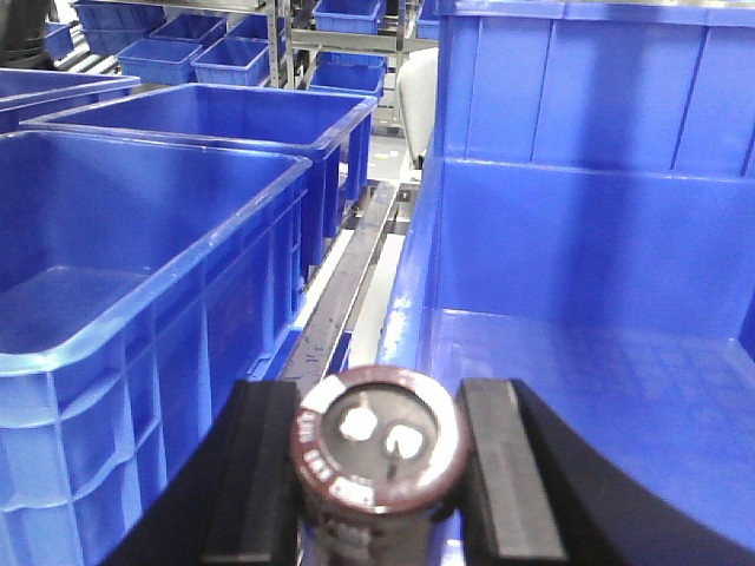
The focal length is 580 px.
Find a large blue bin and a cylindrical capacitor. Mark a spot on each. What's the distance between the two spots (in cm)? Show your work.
Large blue bin: pixel (150, 254), depth ≈ 65.2 cm
Cylindrical capacitor: pixel (379, 435), depth ≈ 9.2 cm
Difference across the image ≈ 25.4 cm
Depth difference = 65.2 - 9.2 = 56.0 cm
Total distance = sqrt(difference across the image^2 + depth difference^2) = sqrt(25.4^2 + 56.0^2) = 61.5 cm
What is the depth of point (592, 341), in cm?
56.8
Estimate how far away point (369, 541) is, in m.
0.085
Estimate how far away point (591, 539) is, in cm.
7.0
